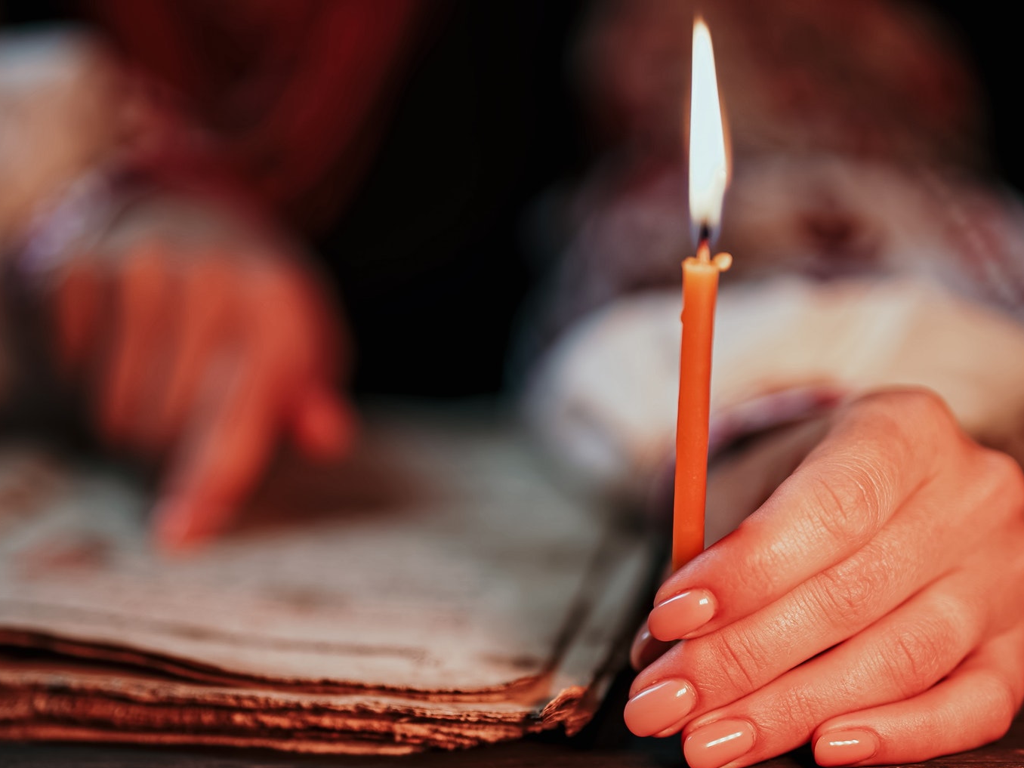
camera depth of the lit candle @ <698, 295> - 20.7 cm.
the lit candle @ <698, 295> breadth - 0.6 cm.
